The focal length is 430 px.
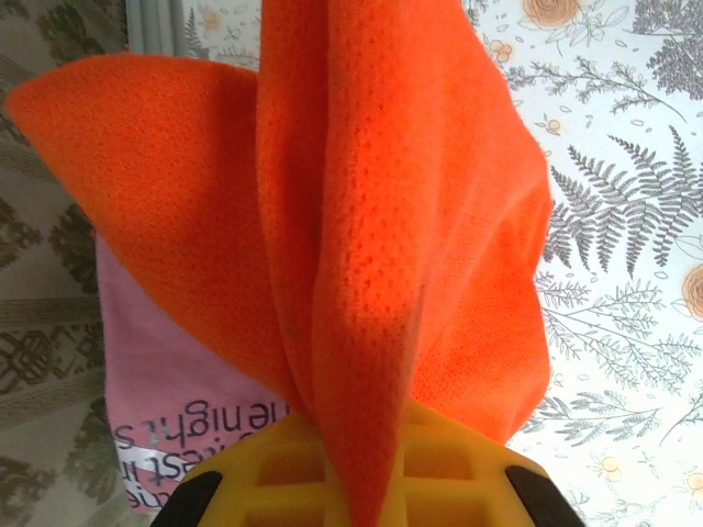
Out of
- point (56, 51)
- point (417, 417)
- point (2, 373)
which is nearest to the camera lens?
point (417, 417)

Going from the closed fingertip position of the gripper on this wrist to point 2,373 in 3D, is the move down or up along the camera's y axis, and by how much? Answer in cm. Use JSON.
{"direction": "down", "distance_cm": 2.3}

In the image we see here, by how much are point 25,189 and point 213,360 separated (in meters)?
0.15

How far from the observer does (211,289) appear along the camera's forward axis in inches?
3.25

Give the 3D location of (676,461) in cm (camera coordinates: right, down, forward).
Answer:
(22.0, 13.5, 29.0)

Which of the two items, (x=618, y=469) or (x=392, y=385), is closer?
(x=392, y=385)

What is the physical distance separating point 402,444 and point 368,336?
2.1 centimetres

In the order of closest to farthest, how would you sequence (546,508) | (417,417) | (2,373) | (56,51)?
(546,508)
(417,417)
(2,373)
(56,51)

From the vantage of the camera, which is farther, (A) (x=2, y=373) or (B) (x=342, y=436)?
(A) (x=2, y=373)

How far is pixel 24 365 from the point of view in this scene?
0.23 meters

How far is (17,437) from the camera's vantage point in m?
0.23

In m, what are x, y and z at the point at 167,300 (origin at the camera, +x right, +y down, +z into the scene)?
(-0.037, 0.007, 0.084)

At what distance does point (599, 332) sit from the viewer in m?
0.30

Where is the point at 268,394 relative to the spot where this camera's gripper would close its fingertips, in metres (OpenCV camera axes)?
(-0.050, 0.039, 0.145)

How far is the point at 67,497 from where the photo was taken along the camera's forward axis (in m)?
0.25

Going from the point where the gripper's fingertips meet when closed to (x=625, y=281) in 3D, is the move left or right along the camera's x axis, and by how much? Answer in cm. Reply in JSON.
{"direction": "right", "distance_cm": 18.8}

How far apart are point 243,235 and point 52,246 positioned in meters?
0.25

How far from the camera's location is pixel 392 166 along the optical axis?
0.07m

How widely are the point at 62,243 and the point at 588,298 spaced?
355 millimetres

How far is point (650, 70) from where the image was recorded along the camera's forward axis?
0.30 metres

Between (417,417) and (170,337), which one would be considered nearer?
(417,417)

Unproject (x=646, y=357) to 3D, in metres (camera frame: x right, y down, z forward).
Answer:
(0.203, 0.065, 0.295)

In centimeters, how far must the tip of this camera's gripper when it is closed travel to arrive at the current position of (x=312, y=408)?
2.2

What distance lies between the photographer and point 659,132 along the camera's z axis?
302 mm

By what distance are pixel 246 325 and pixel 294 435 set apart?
0.02 m

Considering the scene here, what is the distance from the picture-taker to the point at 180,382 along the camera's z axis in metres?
0.24

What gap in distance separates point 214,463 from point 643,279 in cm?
32.3
